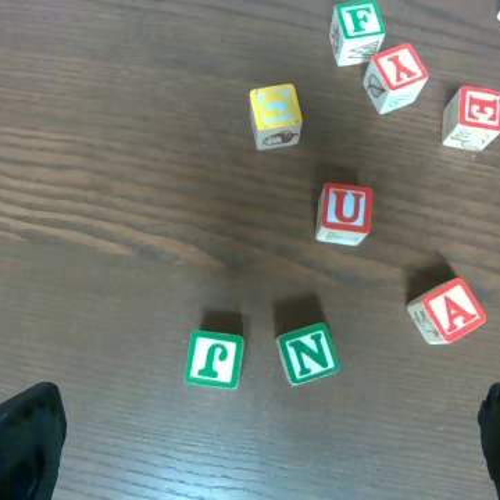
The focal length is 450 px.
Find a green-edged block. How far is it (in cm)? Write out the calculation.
Location: (310, 360)
Endpoints: (299, 329), (316, 379)
Apparent size = √((316 − 299)² + (379 − 329)²) = 53 px
Physical size ≈ 2.9 cm
Depth = focal length × physical size / apparent size = 450 × 2.9 / 53 = 24.6 cm
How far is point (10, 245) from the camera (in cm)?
29.9
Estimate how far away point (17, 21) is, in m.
0.342
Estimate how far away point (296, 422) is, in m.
0.277
